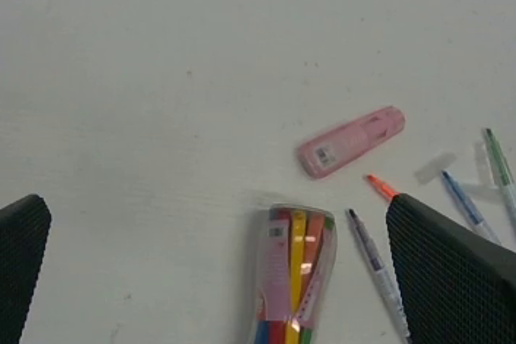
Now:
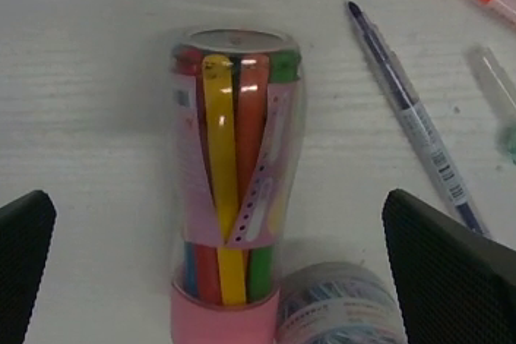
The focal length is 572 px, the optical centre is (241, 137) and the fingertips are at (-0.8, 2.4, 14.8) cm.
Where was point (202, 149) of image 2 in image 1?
[287, 258]
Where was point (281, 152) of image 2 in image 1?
[325, 268]
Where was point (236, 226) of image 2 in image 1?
[299, 307]
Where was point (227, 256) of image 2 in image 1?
[291, 329]
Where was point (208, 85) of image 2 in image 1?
[295, 223]
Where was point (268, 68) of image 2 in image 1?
[324, 218]
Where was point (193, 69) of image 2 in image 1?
[287, 215]
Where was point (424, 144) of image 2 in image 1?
[388, 293]
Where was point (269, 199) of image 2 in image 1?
[317, 296]
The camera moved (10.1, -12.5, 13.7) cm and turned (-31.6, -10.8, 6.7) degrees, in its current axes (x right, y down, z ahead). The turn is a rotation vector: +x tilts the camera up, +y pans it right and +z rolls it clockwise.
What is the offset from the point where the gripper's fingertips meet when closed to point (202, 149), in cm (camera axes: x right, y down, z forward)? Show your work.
Match in image 1: (287, 258)
Lens distortion: small
Without the rotation = (287, 258) rotated by (31.6, 10.8, -6.7) degrees = (401, -83)
Parallax in y = -83 − 149 = -232 px
Pixels from centre = -83 − 137 = -220 px
Depth = (focal length × move down − pixels from centre × move ahead) ÷ parallax = (572 × (-12.5) − (-220) × 13.7) ÷ (-232) = (-7150 − (-3014)) ÷ (-232) = -4136 ÷ (-232) = 17.8 cm
Right of the camera = (x − centre x) × depth ÷ focal length = (202 − 241) × 17.8 ÷ 572 = -1.2 cm
Down from the camera = (y − centre y) × depth ÷ focal length = (149 − 137) × 17.8 ÷ 572 = 0.4 cm
From the fingertips = (right, down, depth) − fingertips = (-1.2, 0.4, 17.8) − (-0.8, 2.4, 14.8) = (-0.4, -2.0, 3.0) cm
Would closing now pinch that exact spot? no
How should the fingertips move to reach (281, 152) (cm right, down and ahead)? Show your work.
Match in image 1: (325, 268)
Lens distortion: small
Without the rotation = (325, 268) rotated by (31.6, 10.8, -6.7) degrees = (444, -78)
Parallax in y = -78 − 152 = -230 px
Pixels from centre = -78 − 137 = -215 px
Depth = (focal length × move down − pixels from centre × move ahead) ÷ parallax = (572 × (-12.5) − (-215) × 13.7) ÷ (-230) = (-7150 − (-2945.5)) ÷ (-230) = -4204.5 ÷ (-230) = 18.3 cm
Right of the camera = (x − centre x) × depth ÷ focal length = (281 − 241) × 18.3 ÷ 572 = 1.3 cm
Down from the camera = (y − centre y) × depth ÷ focal length = (152 − 137) × 18.3 ÷ 572 = 0.5 cm
From the fingertips = (right, down, depth) − fingertips = (1.3, 0.5, 18.3) − (-0.8, 2.4, 14.8) = (2.1, -1.9, 3.5) cm
Would closing now pinch that exact spot? no
